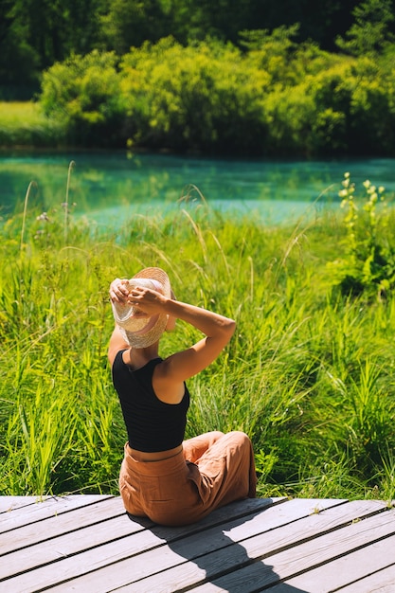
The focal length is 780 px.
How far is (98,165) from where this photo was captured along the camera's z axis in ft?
61.0

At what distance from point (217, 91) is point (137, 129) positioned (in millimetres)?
2673

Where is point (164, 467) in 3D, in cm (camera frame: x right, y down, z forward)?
(-10, 51, 234)

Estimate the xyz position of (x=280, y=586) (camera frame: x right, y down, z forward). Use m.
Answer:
(0.23, 0.79, 2.11)

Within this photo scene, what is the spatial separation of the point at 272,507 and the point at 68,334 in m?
1.76

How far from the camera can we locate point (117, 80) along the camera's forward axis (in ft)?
76.3

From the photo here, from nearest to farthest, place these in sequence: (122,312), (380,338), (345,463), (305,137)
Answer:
(122,312), (345,463), (380,338), (305,137)

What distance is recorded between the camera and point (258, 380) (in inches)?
140

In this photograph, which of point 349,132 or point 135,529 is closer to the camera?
point 135,529

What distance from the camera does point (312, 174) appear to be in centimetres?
1758

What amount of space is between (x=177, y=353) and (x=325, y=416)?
1584 millimetres

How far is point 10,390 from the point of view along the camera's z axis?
3.40 metres

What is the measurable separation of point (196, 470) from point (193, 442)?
0.24 metres

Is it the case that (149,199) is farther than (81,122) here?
No

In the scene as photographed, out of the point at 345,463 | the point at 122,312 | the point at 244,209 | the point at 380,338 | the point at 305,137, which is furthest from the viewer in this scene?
the point at 305,137

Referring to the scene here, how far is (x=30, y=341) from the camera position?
3.80 metres

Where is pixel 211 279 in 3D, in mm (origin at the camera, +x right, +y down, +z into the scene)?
(84, -97, 4590)

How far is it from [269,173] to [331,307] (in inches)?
534

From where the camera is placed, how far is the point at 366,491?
320 cm

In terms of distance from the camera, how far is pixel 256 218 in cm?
785

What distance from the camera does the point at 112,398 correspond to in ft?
11.0

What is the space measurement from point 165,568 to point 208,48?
23.1 m
